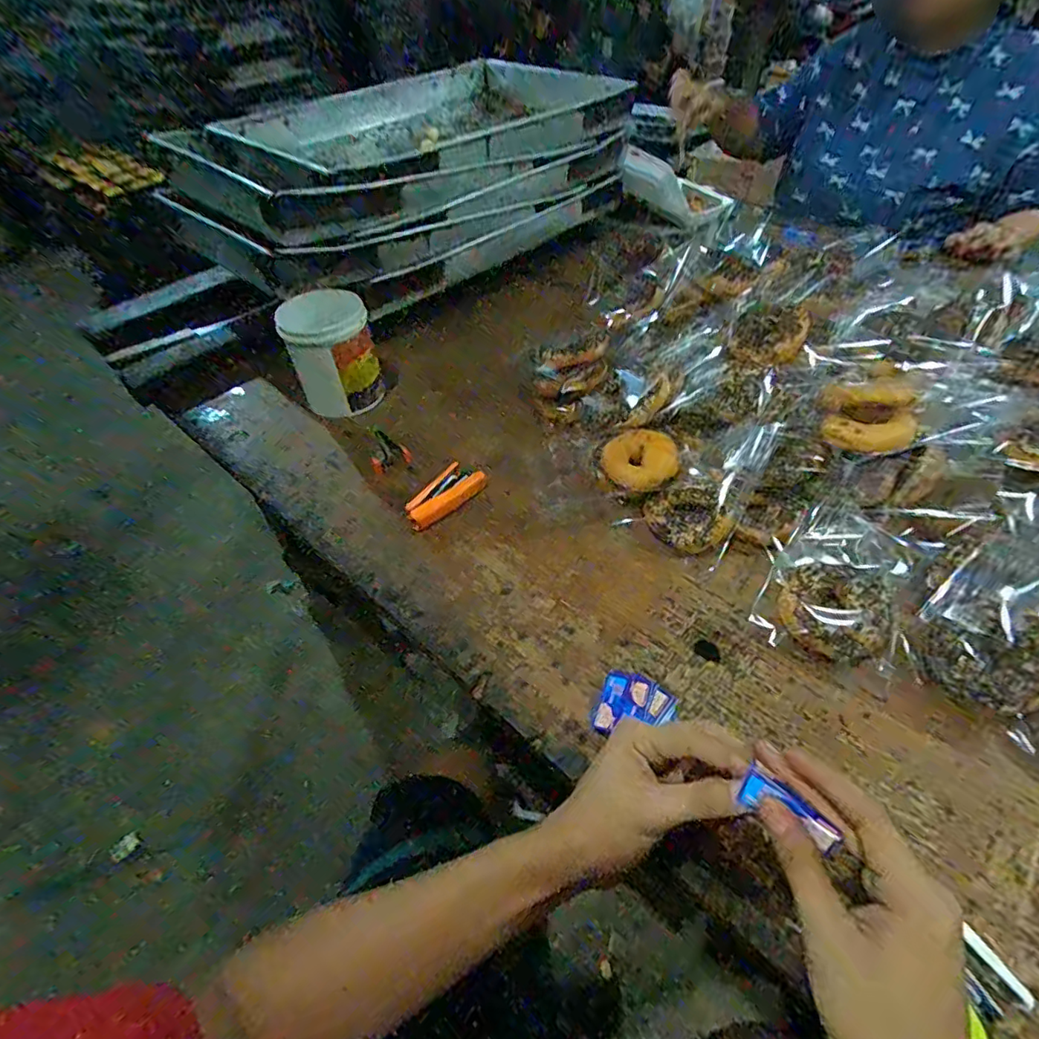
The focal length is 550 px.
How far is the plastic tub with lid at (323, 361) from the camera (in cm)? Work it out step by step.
Edge pixels: (312, 290), (354, 417)
Real size ≈ 17.8 cm
Size in pixels = √((354 - 312)² + (417 - 290)²) = 134 px
Depth = focal length × real size / size in pixels = 550 × 17.8 / 134 = 73.1 cm
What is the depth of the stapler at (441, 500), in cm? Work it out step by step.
Edge pixels: (414, 530), (481, 470)
Real size ≈ 10.2 cm
Size in pixels = √((481 - 414)² + (530 - 470)²) = 90 px
Depth = focal length × real size / size in pixels = 550 × 10.2 / 90 = 62.3 cm
